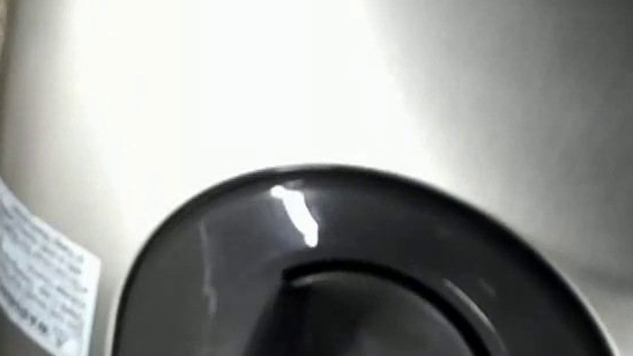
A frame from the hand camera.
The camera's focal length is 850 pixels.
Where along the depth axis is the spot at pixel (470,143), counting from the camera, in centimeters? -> 14.1 cm
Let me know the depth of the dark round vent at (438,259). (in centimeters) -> 14.5 cm
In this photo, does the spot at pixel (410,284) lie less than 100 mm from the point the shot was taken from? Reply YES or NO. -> NO
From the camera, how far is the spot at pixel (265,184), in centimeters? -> 15.2 cm
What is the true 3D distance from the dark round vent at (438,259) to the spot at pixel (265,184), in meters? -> 0.033 m
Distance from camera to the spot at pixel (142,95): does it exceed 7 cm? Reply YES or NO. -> YES
